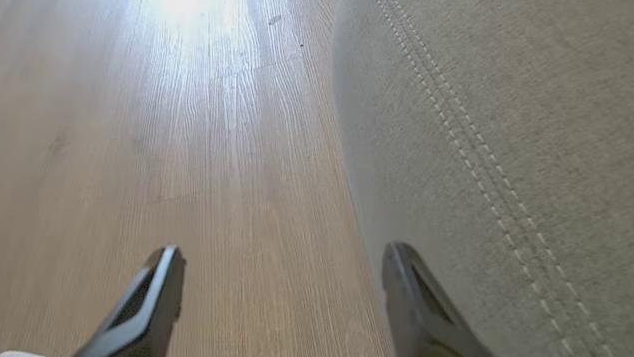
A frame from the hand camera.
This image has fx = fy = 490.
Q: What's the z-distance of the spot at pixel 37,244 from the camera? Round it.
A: About 0.66 m.
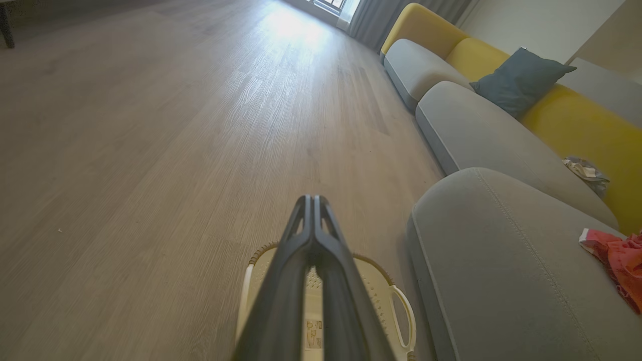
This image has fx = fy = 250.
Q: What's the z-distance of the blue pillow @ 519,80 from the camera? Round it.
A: About 1.47 m.
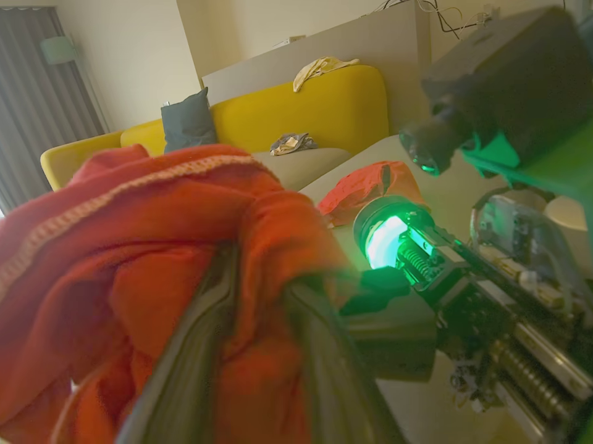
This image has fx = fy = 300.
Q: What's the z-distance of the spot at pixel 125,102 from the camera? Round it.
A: About 2.64 m.
